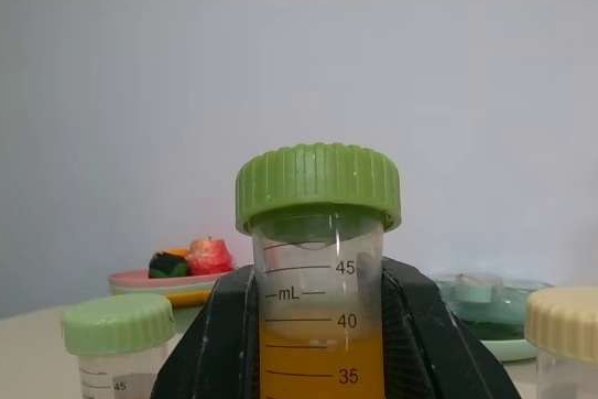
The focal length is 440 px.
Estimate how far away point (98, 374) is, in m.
0.13
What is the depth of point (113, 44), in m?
0.78
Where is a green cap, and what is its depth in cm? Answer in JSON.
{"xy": [307, 173], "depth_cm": 7.5}
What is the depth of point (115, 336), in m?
0.13
